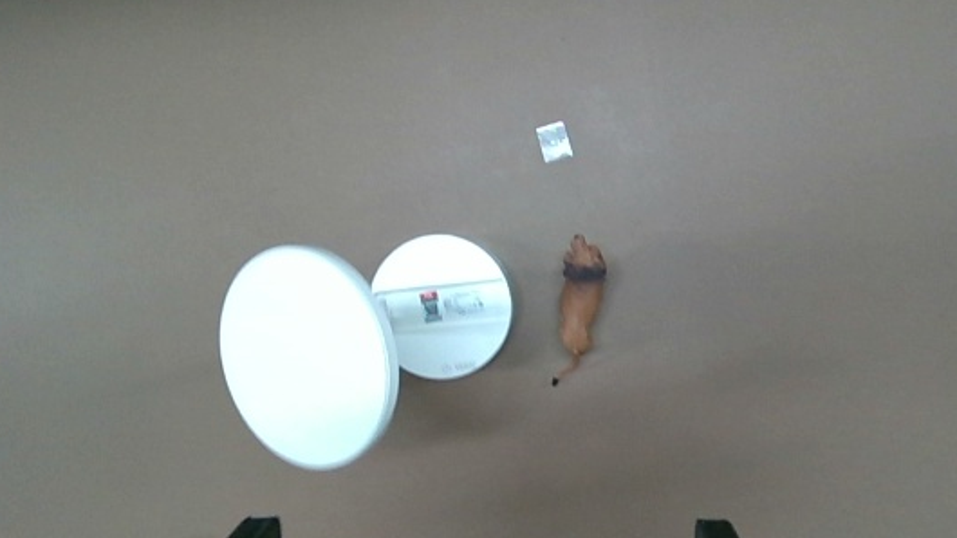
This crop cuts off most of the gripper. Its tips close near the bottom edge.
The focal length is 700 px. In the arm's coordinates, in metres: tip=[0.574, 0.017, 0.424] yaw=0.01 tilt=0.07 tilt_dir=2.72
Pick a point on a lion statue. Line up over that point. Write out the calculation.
Lion statue: pixel (584, 304)
Spot straight below the gripper: (557, 318)
Gap right in the picture ~ 0.021 m
Gap up in the picture ~ 0.014 m
Picture right, in the arm's axes = (cos(yaw), sin(yaw)) = (cos(0.01), sin(0.01)) = (1.000, 0.010)
Picture up, in the arm's axes = (-sin(yaw), cos(yaw)) = (-0.010, 1.000)
Move = gap right * picture right + gap up * picture up = 0.021 * (1.000, 0.010) + 0.014 * (-0.010, 1.000) = (0.021, 0.014) m
Goal = tip + move = (0.574, 0.017) + (0.021, 0.014) = (0.595, 0.031) m
Length of the move = sqrt(0.021**2 + 0.014**2) = 0.025 m
Lined up before moving (within 0.02 m)? 0.025 >= 0.02, so no
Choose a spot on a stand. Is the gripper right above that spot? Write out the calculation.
Stand: pixel (445, 304)
Spot straight below the gripper: (557, 318)
Gap right in the picture ~ -0.092 m
Gap up in the picture ~ 0.013 m
Picture right, in the arm's axes = (cos(yaw), sin(yaw)) = (cos(0.01), sin(0.01)) = (1.000, 0.010)
Picture up, in the arm's axes = (-sin(yaw), cos(yaw)) = (-0.010, 1.000)
Move = gap right * picture right + gap up * picture up = -0.092 * (1.000, 0.010) + 0.013 * (-0.010, 1.000) = (-0.092, 0.012) m
Goal = tip + move = (0.574, 0.017) + (-0.092, 0.012) = (0.482, 0.029) m
Length of the move = sqrt((-0.092)**2 + 0.012**2) = 0.093 m
Lined up (within 0.02 m)? 0.093 >= 0.02, so no
